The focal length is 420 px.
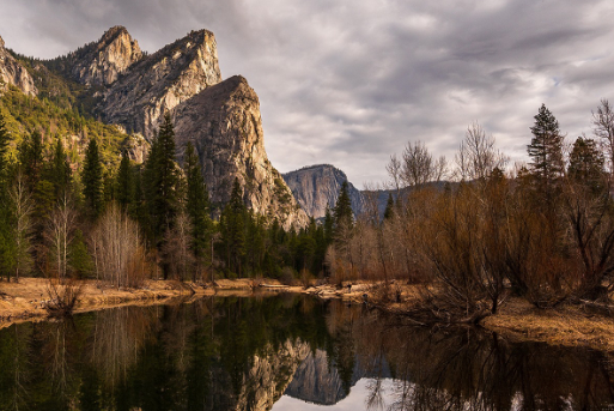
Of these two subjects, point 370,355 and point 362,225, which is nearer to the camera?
point 370,355

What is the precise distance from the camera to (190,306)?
1354 inches

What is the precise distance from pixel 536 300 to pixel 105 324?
21.6 meters

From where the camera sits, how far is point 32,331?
698 inches

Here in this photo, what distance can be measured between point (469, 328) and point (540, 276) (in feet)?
13.0

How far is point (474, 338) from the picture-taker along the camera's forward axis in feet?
59.3

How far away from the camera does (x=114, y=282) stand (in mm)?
37805

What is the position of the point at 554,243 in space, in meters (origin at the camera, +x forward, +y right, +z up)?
(20.18, 11.25, -1.82)

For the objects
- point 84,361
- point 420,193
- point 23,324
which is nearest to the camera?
point 84,361

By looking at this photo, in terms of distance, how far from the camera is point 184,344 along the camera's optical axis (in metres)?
17.0

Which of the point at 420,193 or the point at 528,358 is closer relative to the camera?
the point at 528,358

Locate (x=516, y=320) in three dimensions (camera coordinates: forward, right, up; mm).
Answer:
(19660, 9380, -5259)

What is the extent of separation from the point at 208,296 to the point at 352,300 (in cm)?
1650

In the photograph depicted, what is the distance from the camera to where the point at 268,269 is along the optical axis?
76.3 meters

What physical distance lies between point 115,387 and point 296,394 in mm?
4854

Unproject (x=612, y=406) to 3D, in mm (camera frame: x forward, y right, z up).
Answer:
(9003, 6198, -4145)

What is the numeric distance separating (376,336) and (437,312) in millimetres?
4350

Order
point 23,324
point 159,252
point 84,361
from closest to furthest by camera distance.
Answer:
point 84,361 < point 23,324 < point 159,252

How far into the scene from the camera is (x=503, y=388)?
10554 mm

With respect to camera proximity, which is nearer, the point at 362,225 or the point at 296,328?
the point at 296,328

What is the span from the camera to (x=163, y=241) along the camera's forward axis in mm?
49402

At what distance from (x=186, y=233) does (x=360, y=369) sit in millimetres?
38368

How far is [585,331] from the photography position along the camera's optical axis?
16.7m
